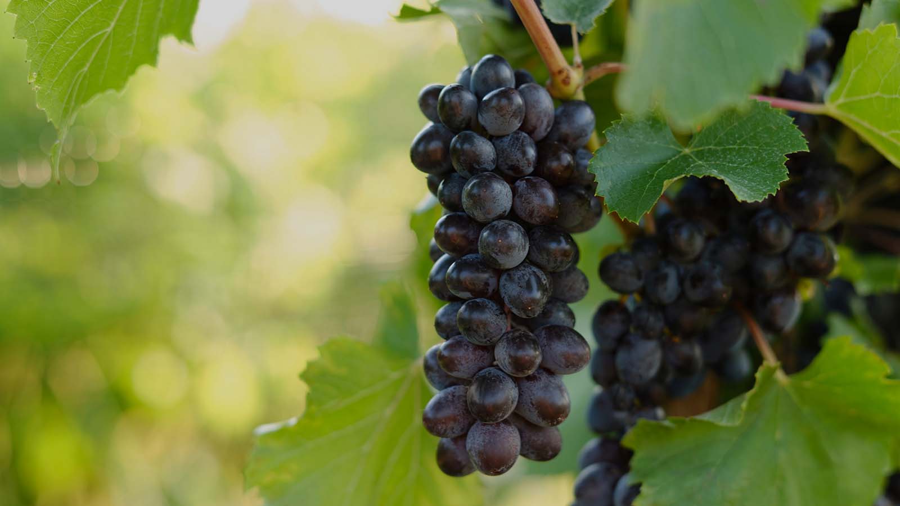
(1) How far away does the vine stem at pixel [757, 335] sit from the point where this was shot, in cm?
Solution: Roughly 38.8 cm from the viewpoint.
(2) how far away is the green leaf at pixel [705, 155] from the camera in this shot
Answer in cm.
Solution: I'd estimate 31.0 cm.
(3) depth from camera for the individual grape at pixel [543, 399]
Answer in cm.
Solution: It's 29.2 cm away.
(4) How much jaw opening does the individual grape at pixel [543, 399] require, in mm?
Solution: 18 mm or so.
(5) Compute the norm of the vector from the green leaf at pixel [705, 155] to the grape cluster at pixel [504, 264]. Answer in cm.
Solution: Somewhere around 8.5 cm.
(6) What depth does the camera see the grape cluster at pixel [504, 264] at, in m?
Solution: Estimated at 0.293 m.
